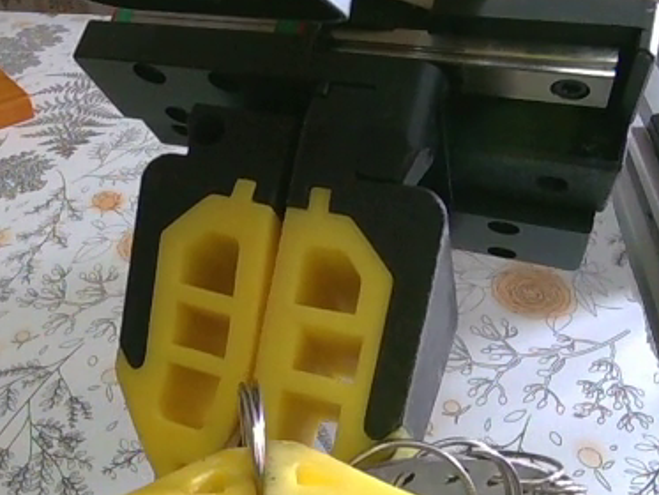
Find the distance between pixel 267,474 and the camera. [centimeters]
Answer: Around 8.1 cm.
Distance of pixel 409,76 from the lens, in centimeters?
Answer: Around 11.2 cm.
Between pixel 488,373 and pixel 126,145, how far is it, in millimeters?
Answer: Around 287 mm.
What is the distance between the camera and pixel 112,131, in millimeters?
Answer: Around 480 mm.
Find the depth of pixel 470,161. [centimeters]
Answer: Around 13.3 cm.
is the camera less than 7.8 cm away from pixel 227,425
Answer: Nope.
